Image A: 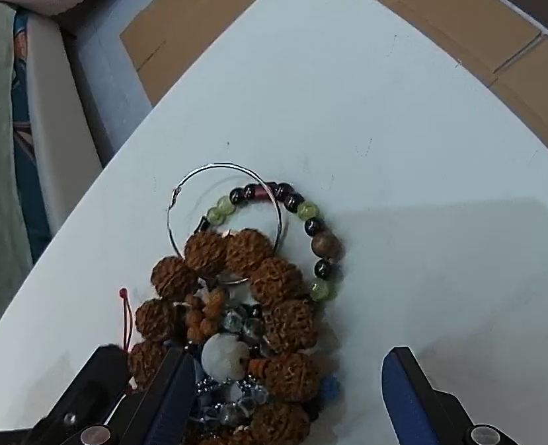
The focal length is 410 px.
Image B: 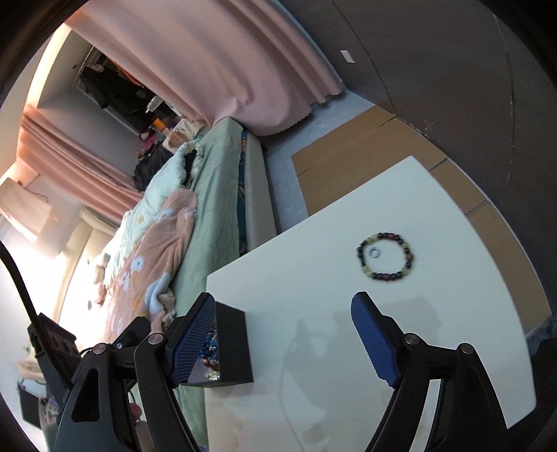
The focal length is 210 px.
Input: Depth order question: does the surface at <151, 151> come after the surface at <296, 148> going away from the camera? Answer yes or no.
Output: yes
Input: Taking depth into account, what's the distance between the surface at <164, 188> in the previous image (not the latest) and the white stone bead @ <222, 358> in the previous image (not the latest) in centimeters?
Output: 9.8 cm
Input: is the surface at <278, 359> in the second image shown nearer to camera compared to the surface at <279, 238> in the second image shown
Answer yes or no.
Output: yes
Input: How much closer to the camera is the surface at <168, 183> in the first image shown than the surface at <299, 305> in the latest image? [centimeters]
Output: 6.2 cm
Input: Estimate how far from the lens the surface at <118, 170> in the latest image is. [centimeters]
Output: 149.6 cm
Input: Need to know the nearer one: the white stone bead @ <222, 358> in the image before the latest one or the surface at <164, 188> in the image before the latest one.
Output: the white stone bead @ <222, 358> in the image before the latest one
